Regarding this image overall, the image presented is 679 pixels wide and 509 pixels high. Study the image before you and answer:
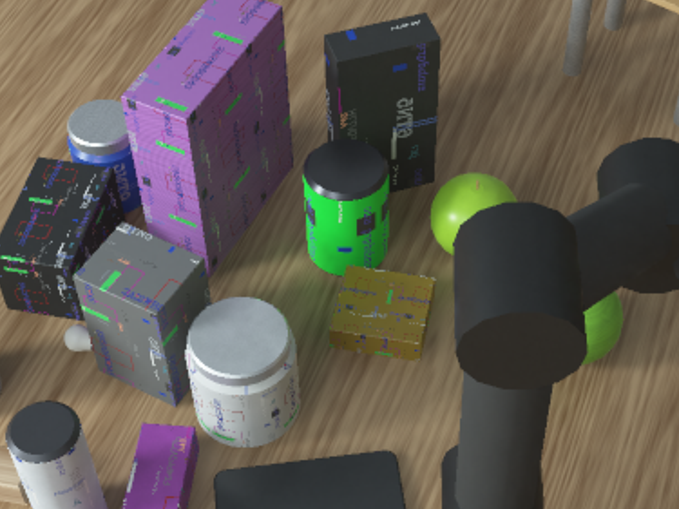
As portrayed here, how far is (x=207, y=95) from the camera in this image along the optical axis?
111.2 centimetres

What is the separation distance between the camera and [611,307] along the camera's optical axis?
1.127m

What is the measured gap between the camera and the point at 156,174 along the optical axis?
1.167 m

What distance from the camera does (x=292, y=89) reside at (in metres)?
1.404

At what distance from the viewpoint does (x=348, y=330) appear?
1168 millimetres

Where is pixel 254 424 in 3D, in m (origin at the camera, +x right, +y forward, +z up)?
(-0.069, 1.094, -0.137)

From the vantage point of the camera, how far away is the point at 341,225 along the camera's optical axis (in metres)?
1.184

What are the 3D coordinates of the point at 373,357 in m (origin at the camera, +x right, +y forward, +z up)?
(0.030, 1.182, -0.090)

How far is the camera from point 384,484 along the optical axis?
1.089 m

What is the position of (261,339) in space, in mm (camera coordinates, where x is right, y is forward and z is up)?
(-61, 1070, -67)

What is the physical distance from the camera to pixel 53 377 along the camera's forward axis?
1.176 meters

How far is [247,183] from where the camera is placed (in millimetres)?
1245
